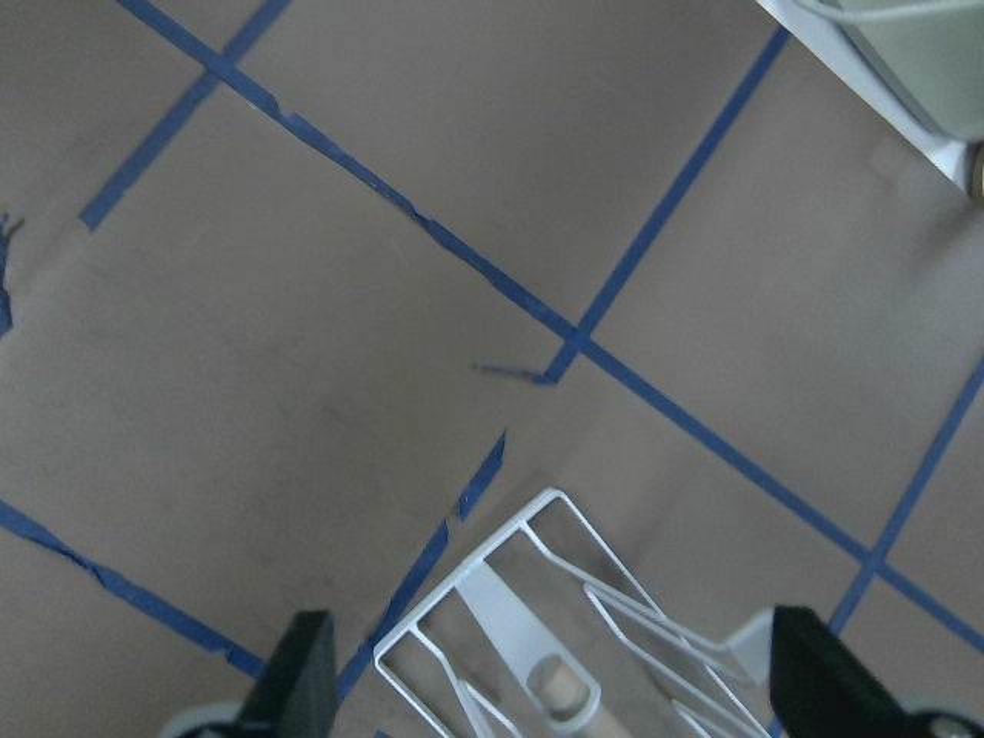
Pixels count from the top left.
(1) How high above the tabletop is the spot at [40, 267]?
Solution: 0.0 cm.
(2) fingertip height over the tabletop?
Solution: 23.4 cm.
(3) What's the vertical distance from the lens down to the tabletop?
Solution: 39.0 cm.
